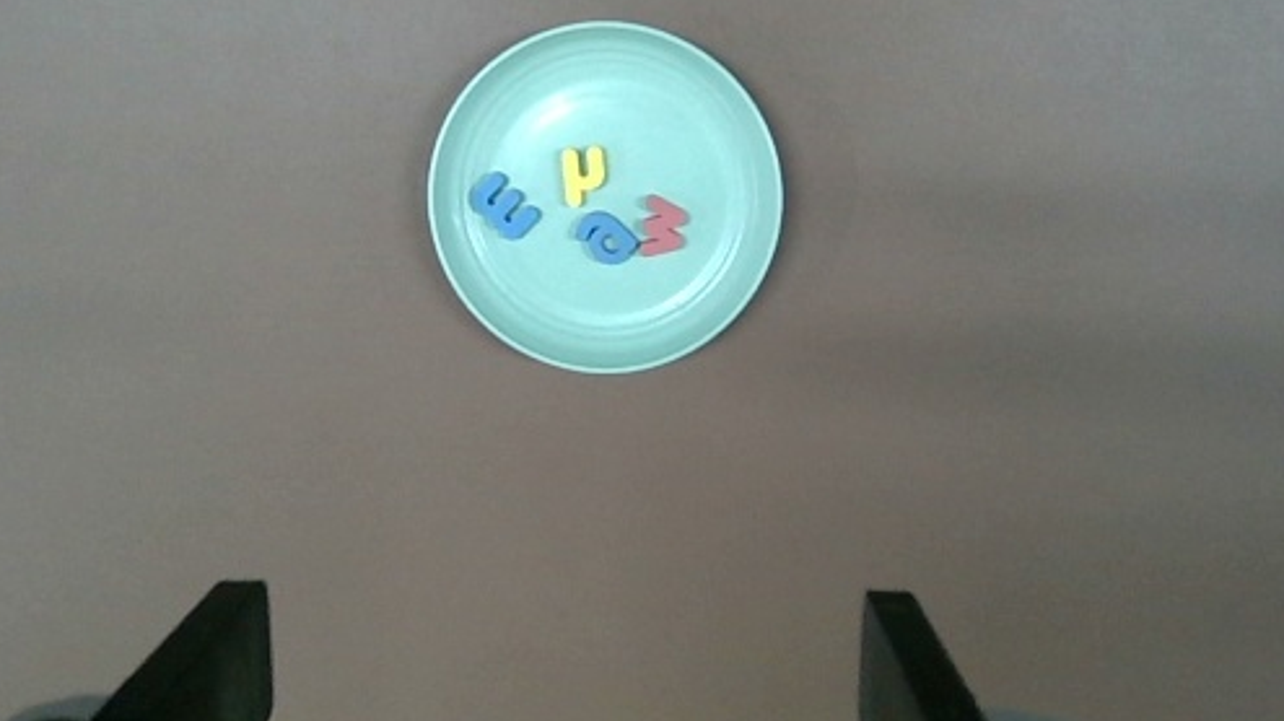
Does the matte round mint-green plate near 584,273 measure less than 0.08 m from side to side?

Nope.

